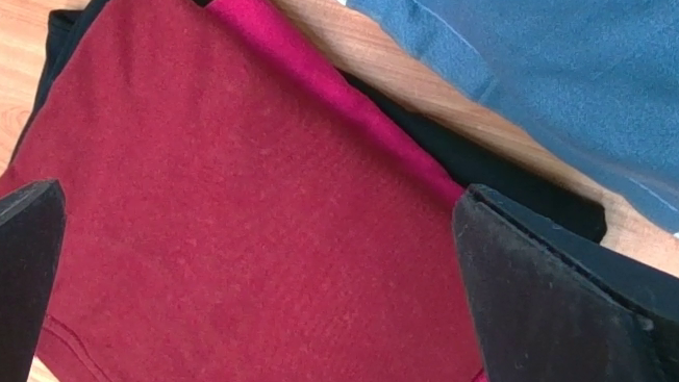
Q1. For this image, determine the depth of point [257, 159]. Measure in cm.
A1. 31.1cm

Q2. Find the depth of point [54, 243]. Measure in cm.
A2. 13.9cm

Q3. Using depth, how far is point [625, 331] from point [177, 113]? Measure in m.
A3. 0.268m

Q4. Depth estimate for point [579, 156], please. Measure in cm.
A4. 26.7cm

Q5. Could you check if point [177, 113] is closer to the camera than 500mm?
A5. yep

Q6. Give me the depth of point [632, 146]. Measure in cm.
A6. 22.0cm

